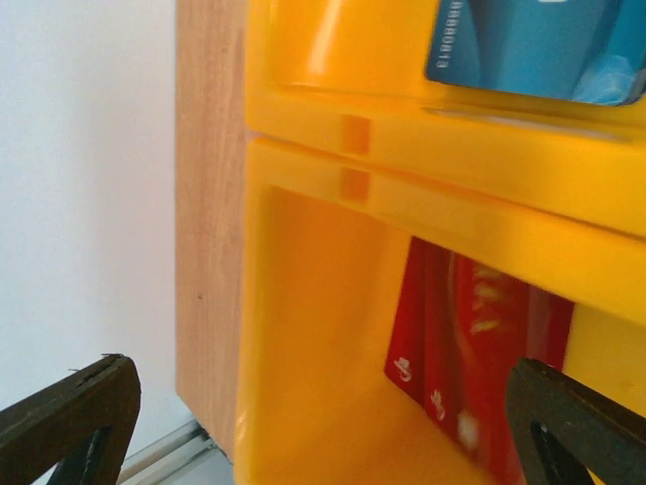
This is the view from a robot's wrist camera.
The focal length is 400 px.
Question: With y measured upward from the image's bottom edge, is the y of the blue card located at 535,40 greater than the y of the red card located at 475,373?
Answer: yes

Question: To slide the blue card located at 535,40 away from the centre of the photo, which side of it should I push, right or left?
Answer: left

